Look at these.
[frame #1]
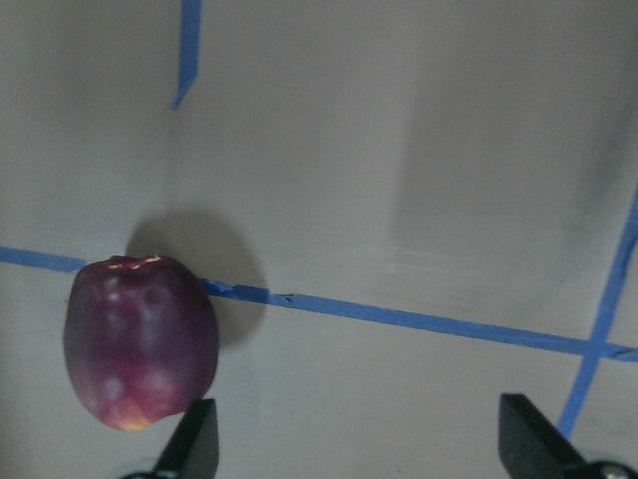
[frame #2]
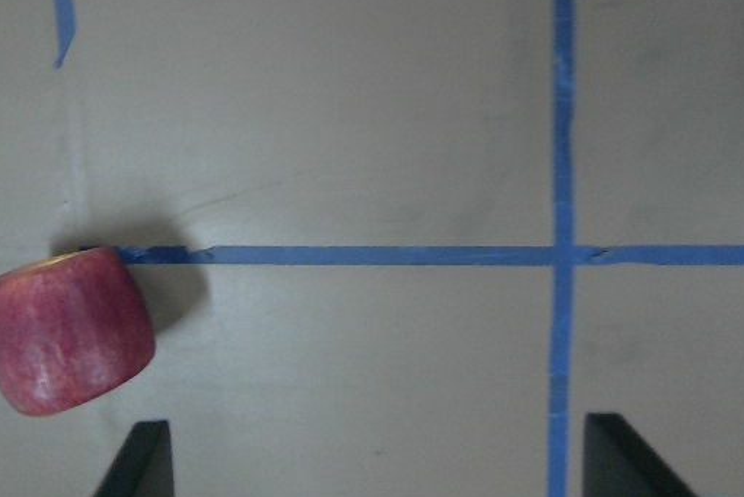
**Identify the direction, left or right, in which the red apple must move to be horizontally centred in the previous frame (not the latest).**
right

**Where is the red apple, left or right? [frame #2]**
left

